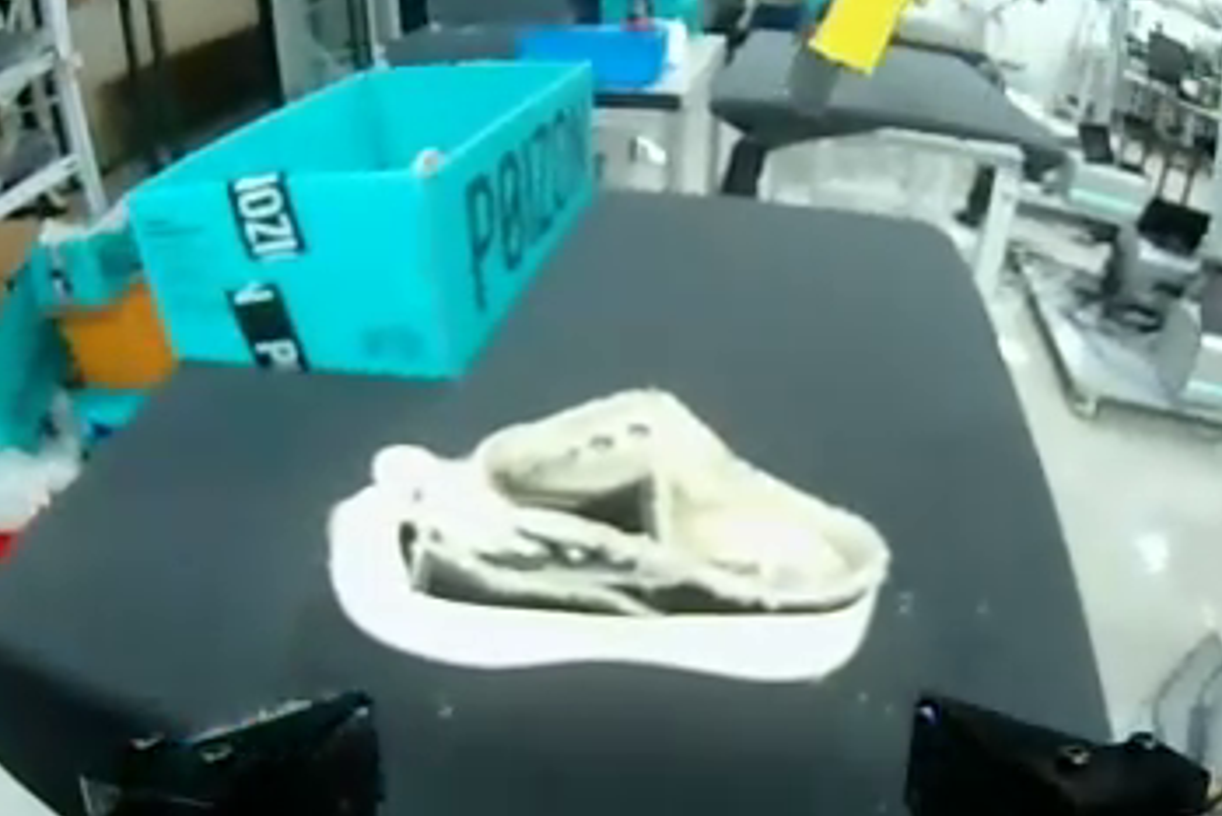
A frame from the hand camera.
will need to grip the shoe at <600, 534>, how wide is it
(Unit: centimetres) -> 12.0 cm
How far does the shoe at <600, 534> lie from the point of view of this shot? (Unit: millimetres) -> 274 mm
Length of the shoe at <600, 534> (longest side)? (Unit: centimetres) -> 26.3 cm
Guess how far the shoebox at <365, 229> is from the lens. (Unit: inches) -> 17.6 in
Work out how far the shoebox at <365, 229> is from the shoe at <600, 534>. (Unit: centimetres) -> 29.7 cm
